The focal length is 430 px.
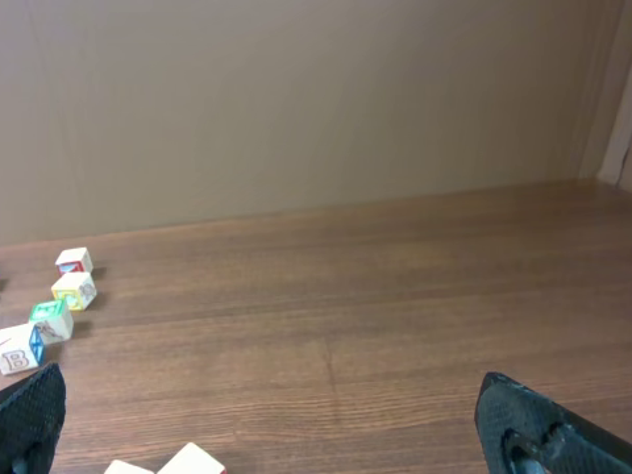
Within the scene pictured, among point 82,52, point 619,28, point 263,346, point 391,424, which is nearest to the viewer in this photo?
point 391,424

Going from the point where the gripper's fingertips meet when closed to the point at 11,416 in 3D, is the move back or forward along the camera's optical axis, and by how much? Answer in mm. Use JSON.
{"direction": "back", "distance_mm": 24}

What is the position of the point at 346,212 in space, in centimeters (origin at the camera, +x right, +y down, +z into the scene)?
(4.3, -3.5, 62.6)

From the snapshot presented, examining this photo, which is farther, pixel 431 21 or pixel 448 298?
pixel 431 21

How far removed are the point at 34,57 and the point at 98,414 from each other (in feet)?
1.404

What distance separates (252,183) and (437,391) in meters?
0.381

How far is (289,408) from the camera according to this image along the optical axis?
0.316 meters

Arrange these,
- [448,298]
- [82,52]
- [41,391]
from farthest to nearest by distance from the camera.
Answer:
[82,52], [448,298], [41,391]

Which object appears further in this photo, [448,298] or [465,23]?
[465,23]

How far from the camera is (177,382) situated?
0.339 m

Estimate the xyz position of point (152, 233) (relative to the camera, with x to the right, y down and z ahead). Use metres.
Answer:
(-0.234, -0.005, 0.588)

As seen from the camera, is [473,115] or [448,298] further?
[473,115]

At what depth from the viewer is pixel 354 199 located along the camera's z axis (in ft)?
2.119

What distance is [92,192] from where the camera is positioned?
0.566 metres

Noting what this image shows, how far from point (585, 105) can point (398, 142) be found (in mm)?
274

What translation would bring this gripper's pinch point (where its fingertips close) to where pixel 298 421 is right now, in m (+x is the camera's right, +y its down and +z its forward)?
(-0.003, 0.098, 0.211)

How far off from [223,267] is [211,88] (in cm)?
23.1

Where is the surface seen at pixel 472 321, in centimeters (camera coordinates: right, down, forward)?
(13.9, 7.7, 40.2)

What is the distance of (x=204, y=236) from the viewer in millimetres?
573

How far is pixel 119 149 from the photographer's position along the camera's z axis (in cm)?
54.7

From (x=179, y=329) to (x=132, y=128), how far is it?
292 millimetres

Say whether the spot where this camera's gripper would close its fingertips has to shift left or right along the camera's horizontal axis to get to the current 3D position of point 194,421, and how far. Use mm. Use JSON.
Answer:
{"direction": "left", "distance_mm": 79}

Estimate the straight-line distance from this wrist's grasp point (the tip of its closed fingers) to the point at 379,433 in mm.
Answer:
232

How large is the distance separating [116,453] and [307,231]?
35.8 centimetres

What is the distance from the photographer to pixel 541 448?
0.077m

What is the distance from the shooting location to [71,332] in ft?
1.292

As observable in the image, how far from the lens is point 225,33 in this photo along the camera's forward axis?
0.510 meters
